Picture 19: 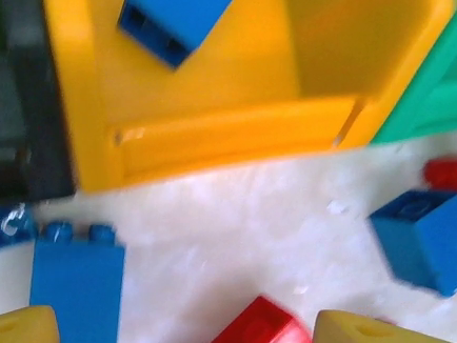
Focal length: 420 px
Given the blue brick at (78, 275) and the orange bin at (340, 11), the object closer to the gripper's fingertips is the blue brick.
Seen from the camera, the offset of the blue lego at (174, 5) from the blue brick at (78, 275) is 3.4 cm to the right, 9.6 cm up and 0.4 cm forward.
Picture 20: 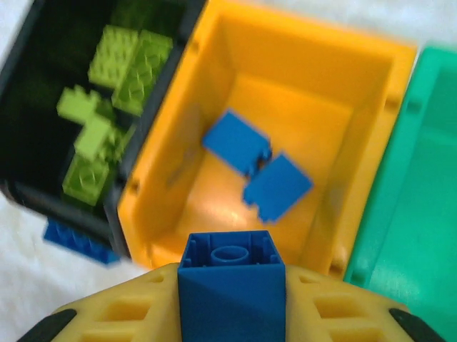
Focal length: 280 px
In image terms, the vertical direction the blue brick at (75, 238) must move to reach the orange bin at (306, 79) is up.
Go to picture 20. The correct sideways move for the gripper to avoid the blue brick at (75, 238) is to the right.
